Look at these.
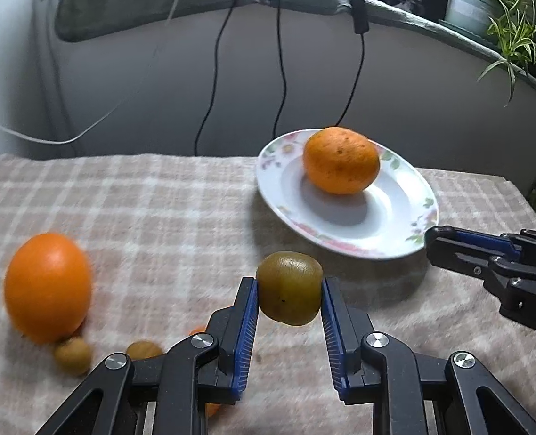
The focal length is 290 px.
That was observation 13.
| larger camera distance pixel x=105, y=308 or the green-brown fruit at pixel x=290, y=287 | pixel x=105, y=308 |
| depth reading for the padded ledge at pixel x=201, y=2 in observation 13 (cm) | 29 |
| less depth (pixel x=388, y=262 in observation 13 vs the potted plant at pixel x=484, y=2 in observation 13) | pixel x=388, y=262 in observation 13 |
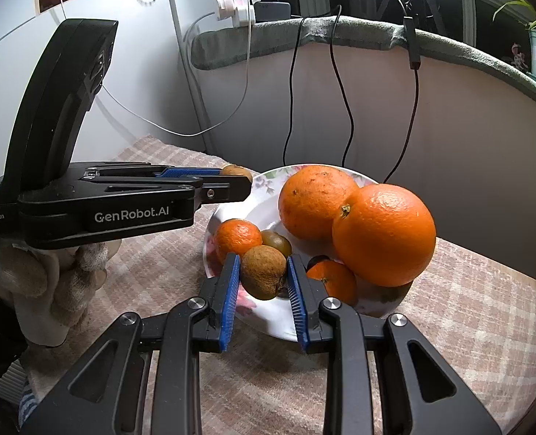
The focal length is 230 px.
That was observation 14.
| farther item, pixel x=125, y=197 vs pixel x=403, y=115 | pixel x=403, y=115 |
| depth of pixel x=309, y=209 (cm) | 16 |
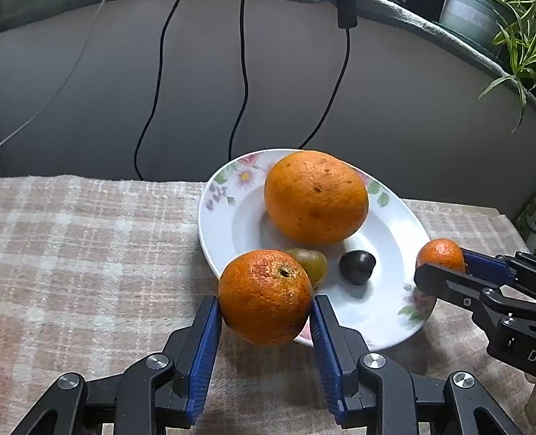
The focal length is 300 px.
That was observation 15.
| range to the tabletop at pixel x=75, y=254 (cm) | 17 |
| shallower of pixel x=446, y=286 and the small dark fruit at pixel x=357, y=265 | pixel x=446, y=286 |
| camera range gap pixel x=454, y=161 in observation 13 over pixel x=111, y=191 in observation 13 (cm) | 26 |
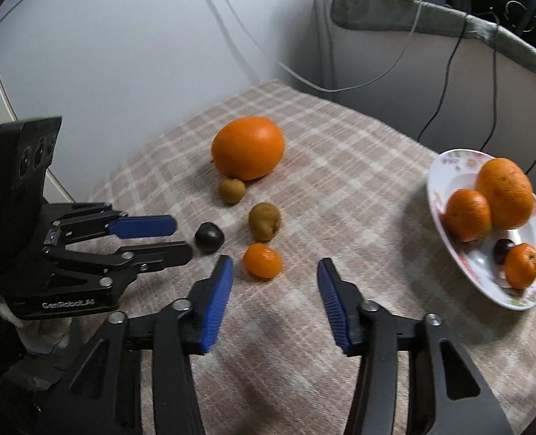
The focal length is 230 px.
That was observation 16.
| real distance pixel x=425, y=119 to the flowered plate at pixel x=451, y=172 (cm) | 23 |
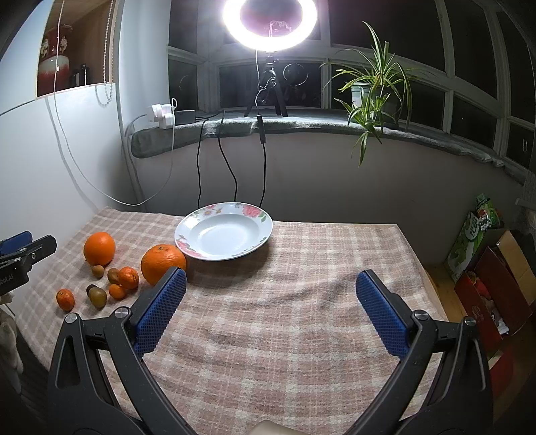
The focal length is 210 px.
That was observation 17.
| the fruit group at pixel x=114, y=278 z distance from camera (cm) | 25 |
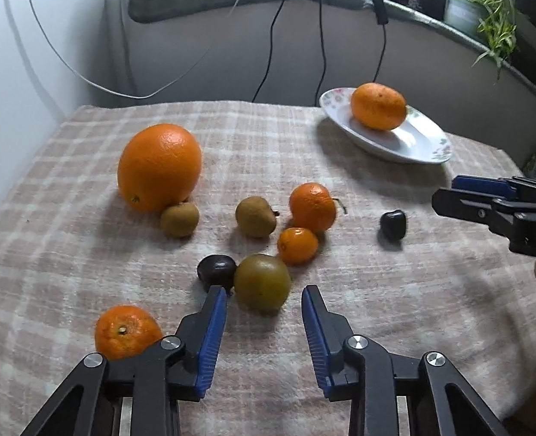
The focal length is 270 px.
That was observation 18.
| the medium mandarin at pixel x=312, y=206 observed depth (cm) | 17 |
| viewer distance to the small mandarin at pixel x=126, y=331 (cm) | 10 |
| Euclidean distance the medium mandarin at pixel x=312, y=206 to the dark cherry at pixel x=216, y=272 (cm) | 8 |
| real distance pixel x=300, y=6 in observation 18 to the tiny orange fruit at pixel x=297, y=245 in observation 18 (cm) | 41 |
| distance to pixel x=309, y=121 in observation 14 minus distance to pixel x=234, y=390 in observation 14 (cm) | 22 |
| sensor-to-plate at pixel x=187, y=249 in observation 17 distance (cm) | 31 |
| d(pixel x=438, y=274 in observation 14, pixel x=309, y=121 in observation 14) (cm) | 30 |
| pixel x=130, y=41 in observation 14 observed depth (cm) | 29 |
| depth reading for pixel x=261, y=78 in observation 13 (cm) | 38 |
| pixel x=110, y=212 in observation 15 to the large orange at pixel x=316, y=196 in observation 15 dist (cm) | 15 |
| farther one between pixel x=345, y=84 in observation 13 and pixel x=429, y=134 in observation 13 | pixel x=429, y=134 in observation 13 |
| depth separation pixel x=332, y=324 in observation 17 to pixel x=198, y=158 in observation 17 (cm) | 31 |
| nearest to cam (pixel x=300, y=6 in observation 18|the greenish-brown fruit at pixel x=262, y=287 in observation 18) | greenish-brown fruit at pixel x=262, y=287 in observation 18 |
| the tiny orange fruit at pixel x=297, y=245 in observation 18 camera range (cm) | 17 |
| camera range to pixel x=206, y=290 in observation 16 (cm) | 9 |
